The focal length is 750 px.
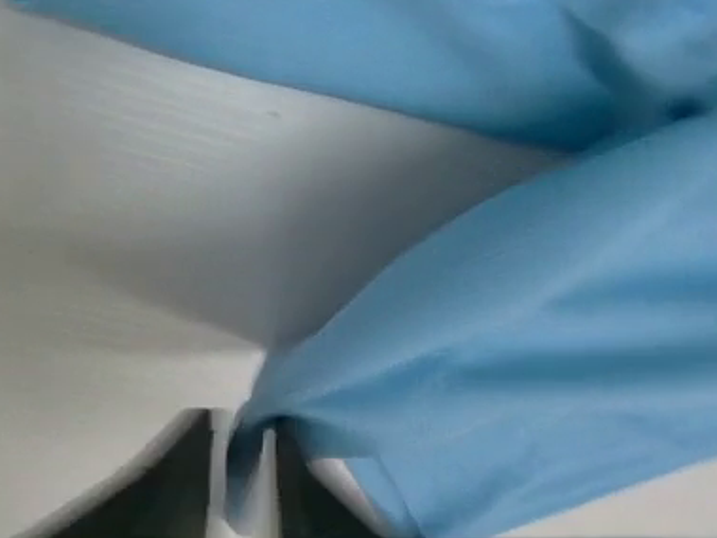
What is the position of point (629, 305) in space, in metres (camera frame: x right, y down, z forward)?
(0.094, 0.014, 0.274)

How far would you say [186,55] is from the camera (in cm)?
20.5

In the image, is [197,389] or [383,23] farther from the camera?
[197,389]

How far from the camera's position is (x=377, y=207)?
0.247m

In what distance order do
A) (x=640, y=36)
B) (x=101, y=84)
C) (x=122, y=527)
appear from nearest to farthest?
(x=122, y=527)
(x=101, y=84)
(x=640, y=36)

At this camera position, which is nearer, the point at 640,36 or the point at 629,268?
the point at 640,36

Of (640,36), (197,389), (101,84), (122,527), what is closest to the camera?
(122,527)

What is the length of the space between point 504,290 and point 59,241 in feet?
0.459

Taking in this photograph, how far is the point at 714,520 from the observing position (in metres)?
0.402

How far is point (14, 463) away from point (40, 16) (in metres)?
0.156

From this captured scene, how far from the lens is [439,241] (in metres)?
0.247

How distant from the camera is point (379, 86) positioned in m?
0.222

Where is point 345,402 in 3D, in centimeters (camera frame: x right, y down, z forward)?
(-0.5, 4.7, 25.9)

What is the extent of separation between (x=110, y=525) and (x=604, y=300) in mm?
213

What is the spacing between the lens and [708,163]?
0.245 metres

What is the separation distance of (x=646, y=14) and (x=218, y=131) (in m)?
0.122

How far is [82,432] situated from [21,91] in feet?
0.401

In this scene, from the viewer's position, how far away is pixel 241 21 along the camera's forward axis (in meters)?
0.204

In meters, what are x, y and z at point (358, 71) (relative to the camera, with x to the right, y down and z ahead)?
(-0.001, -0.055, 0.217)

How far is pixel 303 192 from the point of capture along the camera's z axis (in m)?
0.237

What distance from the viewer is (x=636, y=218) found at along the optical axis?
0.244 meters

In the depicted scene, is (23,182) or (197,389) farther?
(197,389)

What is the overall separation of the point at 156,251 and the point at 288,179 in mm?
47
